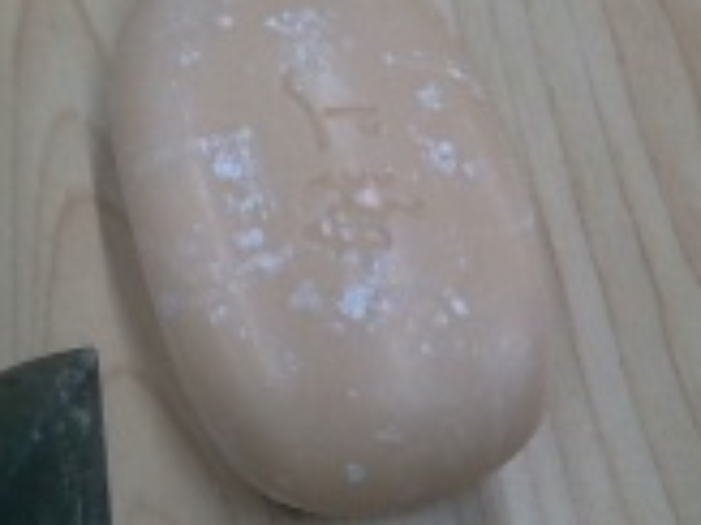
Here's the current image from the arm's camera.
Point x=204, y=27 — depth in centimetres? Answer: Roughly 13.7cm
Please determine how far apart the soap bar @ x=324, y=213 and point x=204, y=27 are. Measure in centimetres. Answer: Roughly 3.3cm
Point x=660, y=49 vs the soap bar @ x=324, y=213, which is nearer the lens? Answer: The soap bar @ x=324, y=213
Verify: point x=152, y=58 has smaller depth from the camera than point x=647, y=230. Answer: Yes
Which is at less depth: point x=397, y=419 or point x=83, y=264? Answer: Point x=397, y=419
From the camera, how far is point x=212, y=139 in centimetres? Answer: Roughly 13.0cm
